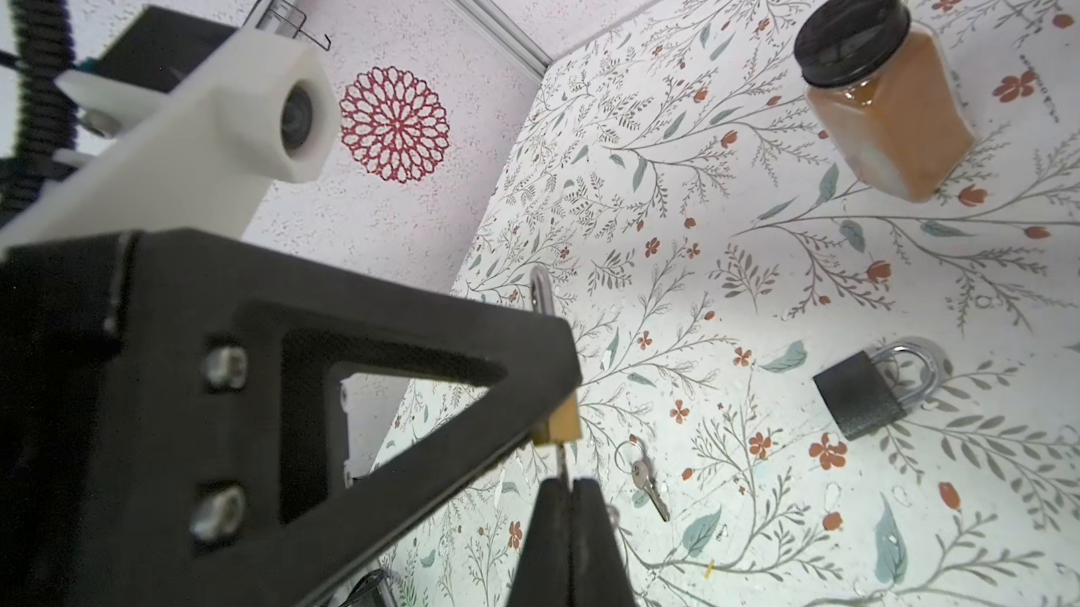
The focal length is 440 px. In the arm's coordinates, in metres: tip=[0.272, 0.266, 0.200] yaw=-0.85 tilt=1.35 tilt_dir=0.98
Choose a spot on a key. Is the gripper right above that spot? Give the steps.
Key: pixel (644, 481)
Going straight down, the gripper lands at: (567, 505)
Error right in the image ~ -0.117 m (measured in the arm's xy plane; from this camera angle, the point appears right of the landing spot)
Error up in the image ~ 0.070 m
Image right, in the arm's axes = (cos(yaw), sin(yaw)) = (cos(-0.85), sin(-0.85)) = (0.660, -0.751)
Image up, in the arm's axes = (-sin(yaw), cos(yaw)) = (0.751, 0.660)
Move = error right * image right + error up * image up = -0.117 * (0.660, -0.751) + 0.070 * (0.751, 0.660) = (-0.025, 0.134) m
Target = tip + move = (0.272, 0.266) + (-0.025, 0.134) = (0.247, 0.400) m
Length of the move = sqrt((-0.025)**2 + 0.134**2) = 0.136 m
Lined up (within 0.02 m)? 0.136 >= 0.02, so no
